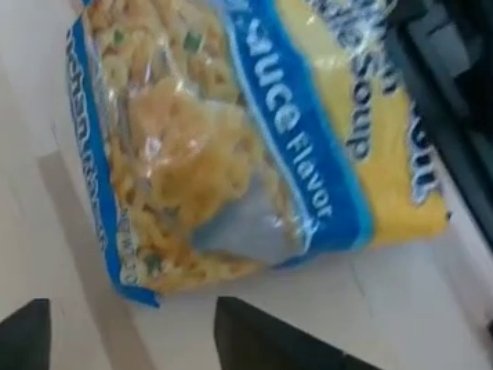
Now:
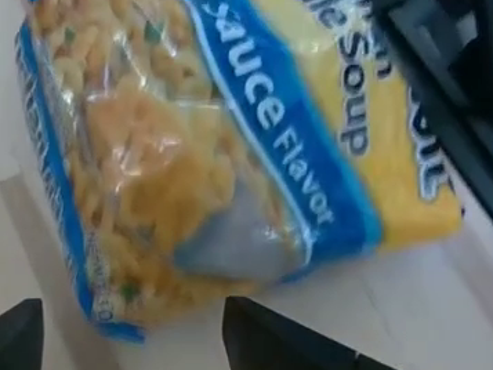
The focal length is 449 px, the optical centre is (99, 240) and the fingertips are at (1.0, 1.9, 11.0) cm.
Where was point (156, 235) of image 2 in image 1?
[180, 217]
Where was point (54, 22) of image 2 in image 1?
[105, 24]
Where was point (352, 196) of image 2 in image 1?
[351, 195]
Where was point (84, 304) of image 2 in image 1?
[112, 270]
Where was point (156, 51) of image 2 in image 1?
[194, 59]
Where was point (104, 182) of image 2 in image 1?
[138, 168]
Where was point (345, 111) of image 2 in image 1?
[352, 121]
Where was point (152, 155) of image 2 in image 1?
[182, 148]
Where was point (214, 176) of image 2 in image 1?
[233, 169]
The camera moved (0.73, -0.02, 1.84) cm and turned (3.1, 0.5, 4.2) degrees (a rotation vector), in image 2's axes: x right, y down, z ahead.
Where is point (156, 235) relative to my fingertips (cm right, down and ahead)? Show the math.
Same point in image 1: (180, 217)
Lens distortion: small
Without the rotation = (180, 217) rotated by (-3.1, -0.5, -4.2) degrees = (175, 236)
Disparity in x = 175 − 156 = 19 px
Pixels from centre = 175 − 99 = 76 px
Depth = (focal length × move right − pixels from centre × move ahead) ÷ disparity = (449 × 0.73 − 76 × 1.84) ÷ 19 = (327.77 − 139.84) ÷ 19 = 187.93 ÷ 19 = 9.9 cm
Right of the camera = (x − centre x) × depth ÷ focal length = (156 − 99) × 9.9 ÷ 449 = 1.3 cm
Down from the camera = (y − centre y) × depth ÷ focal length = (235 − 240) × 9.9 ÷ 449 = -0.1 cm
From the fingertips = (right, down, depth) − fingertips = (1.3, -0.1, 9.9) − (1.0, 1.9, 11.0) = (0.3, -2.0, -1.1) cm
Between the fingers? no
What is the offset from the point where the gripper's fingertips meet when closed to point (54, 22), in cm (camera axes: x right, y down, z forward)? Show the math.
Same point in image 1: (105, 24)
Lens distortion: small
Without the rotation = (105, 24) rotated by (-3.1, -0.5, -4.2) degrees = (86, 53)
Disparity in x = 86 − 54 = 32 px
Pixels from centre = 86 − 99 = -13 px
Depth = (focal length × move right − pixels from centre × move ahead) ÷ disparity = (449 × 0.73 − (-13) × 1.84) ÷ 32 = (327.77 − (-23.92)) ÷ 32 = 351.69 ÷ 32 = 11.0 cm
Right of the camera = (x − centre x) × depth ÷ focal length = (54 − 99) × 11.0 ÷ 449 = -1.1 cm
Down from the camera = (y − centre y) × depth ÷ focal length = (22 − 240) × 11.0 ÷ 449 = -5.3 cm
From the fingertips = (right, down, depth) − fingertips = (-1.1, -5.3, 11.0) − (1.0, 1.9, 11.0) = (-2.1, -7.2, 0.0) cm
Between the fingers? no
